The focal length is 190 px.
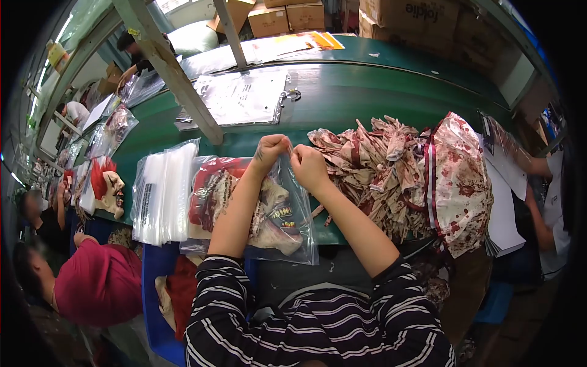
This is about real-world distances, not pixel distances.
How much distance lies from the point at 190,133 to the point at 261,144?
390mm

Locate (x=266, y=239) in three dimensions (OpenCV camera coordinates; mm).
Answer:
(-52, 124, 444)

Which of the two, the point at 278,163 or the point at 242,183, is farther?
the point at 278,163

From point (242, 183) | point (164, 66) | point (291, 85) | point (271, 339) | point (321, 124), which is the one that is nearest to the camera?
point (271, 339)

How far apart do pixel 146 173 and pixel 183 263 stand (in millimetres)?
434

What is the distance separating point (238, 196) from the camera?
0.43m

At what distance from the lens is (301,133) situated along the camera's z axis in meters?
0.57

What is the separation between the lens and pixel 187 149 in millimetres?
570

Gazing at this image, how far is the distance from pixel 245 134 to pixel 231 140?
5.2cm

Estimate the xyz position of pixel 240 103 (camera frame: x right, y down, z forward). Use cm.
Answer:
(-18.3, -32.1, 64.9)

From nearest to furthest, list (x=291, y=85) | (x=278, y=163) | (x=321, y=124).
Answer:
(x=278, y=163) → (x=321, y=124) → (x=291, y=85)

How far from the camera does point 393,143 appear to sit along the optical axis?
0.36m

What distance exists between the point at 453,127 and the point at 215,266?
2.416 ft

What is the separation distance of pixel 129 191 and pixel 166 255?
0.32 meters

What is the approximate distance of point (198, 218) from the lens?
44.2 cm

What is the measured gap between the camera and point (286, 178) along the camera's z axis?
463 millimetres

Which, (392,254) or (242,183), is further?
(242,183)

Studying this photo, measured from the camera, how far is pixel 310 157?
0.39 meters

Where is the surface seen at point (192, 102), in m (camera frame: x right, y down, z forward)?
(-0.247, -0.219, 0.402)

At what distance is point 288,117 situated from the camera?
0.61 m

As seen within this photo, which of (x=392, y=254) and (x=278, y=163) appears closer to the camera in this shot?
(x=392, y=254)

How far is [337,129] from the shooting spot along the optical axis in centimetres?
57.3

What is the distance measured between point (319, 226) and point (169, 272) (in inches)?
27.78
